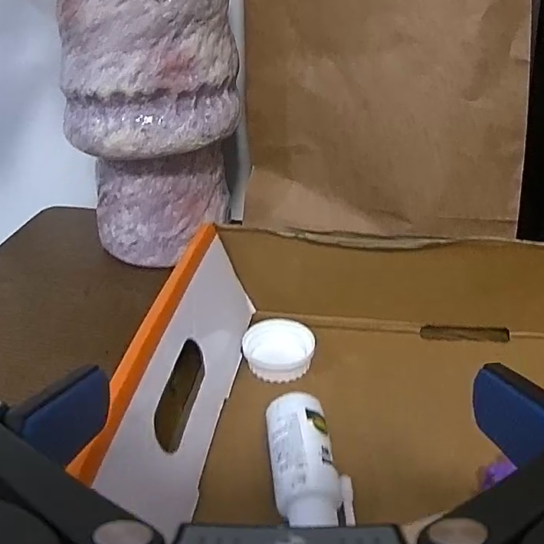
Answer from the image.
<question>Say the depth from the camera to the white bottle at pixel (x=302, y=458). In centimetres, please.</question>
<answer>Approx. 23.8 centimetres</answer>
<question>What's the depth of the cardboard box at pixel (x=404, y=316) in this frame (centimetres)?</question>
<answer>Approx. 36.1 centimetres</answer>
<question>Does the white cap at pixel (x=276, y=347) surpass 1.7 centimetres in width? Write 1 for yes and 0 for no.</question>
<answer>1</answer>
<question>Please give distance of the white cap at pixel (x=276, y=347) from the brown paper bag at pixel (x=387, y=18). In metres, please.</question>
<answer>Approx. 0.226 metres</answer>
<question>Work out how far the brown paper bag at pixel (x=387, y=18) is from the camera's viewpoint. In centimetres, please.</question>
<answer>Approx. 36.6 centimetres</answer>
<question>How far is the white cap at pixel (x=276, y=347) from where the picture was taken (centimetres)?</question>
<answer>Approx. 32.8 centimetres</answer>
